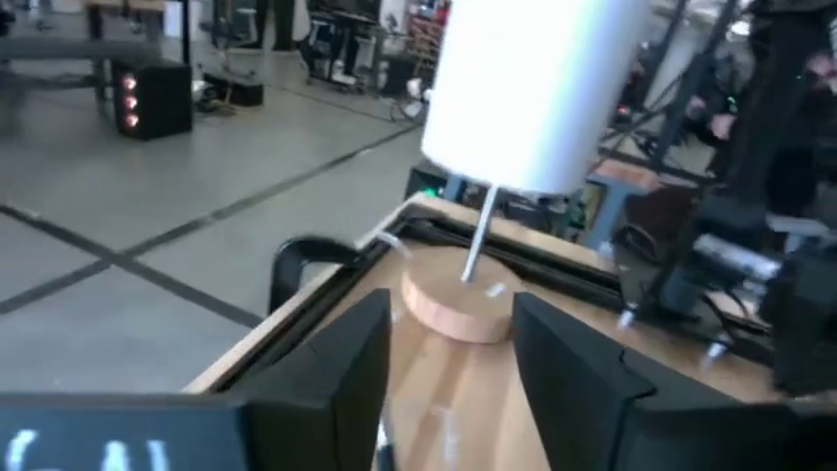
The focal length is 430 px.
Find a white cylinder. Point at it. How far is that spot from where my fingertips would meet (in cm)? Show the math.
Where the fingertips would meet: pixel (460, 314), depth ≈ 11.0 cm
White cylinder: pixel (531, 85), depth ≈ 32.7 cm
Ahead = object depth - fingertip depth = 32.7 - 11.0 = 21.7 cm
Right of the fingertips ≈ 7.5 cm
Down from the fingertips ≈ -13.9 cm
Distance = sqrt(ahead^2 + right^2 + down^2) = sqrt(21.7^2 + 7.5^2 + (-13.9)^2) = 26.8 cm
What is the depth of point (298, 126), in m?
4.075
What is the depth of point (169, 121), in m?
3.104
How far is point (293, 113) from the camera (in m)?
4.453
